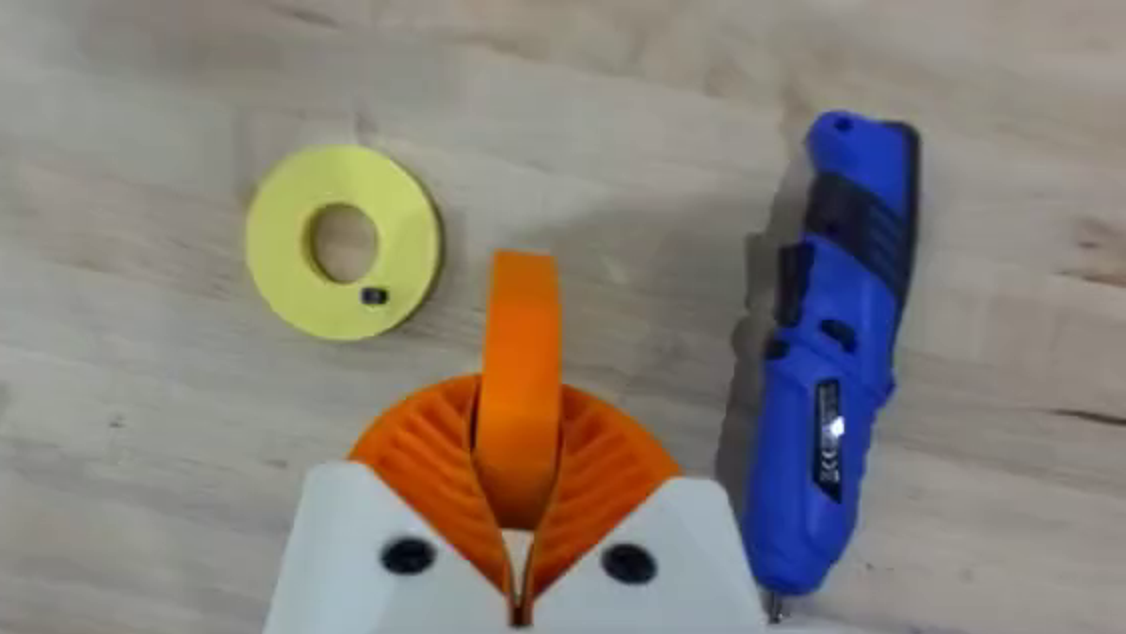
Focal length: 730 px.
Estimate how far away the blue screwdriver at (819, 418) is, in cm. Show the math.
Actual size ≈ 20.4 cm
Edge pixels: (791, 595), (868, 119)
Apparent size = sqrt((868 - 791)^2 + (595 - 119)^2) = 482 px
Depth = focal length * actual size / apparent size = 730 * 20.4 / 482 = 30.9 cm
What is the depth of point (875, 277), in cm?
30.1
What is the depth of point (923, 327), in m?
0.339
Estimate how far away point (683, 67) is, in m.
0.331
